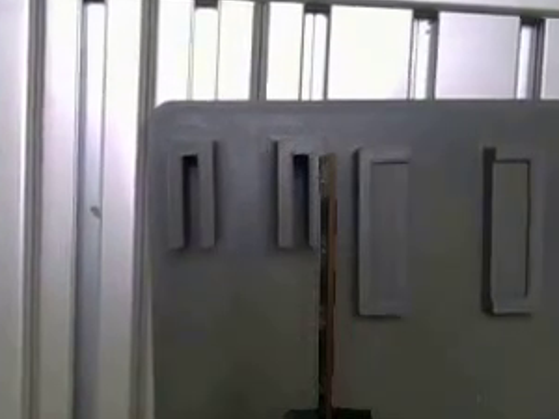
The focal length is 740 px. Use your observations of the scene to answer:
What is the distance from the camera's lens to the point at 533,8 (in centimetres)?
27.0

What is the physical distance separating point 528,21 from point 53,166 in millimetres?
180

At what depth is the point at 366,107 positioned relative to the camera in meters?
0.260

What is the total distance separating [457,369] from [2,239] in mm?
171

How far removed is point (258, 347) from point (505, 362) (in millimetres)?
91

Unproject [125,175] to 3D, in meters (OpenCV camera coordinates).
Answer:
(-0.055, -0.012, 0.264)

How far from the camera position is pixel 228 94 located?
0.264 m

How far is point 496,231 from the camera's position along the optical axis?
10.17 inches

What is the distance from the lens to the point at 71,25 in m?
0.261

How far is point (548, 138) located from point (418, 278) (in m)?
0.068

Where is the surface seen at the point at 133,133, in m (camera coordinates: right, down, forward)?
(-0.052, -0.027, 0.264)

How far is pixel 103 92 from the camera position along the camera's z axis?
0.862 ft

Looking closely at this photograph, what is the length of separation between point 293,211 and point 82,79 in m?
0.089

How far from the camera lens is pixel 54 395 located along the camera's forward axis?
0.874 ft

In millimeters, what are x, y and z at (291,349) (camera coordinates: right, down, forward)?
(4, 50, 262)

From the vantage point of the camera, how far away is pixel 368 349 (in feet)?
0.866

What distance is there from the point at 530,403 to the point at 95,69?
199 mm

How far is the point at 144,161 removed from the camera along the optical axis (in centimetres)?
26.5
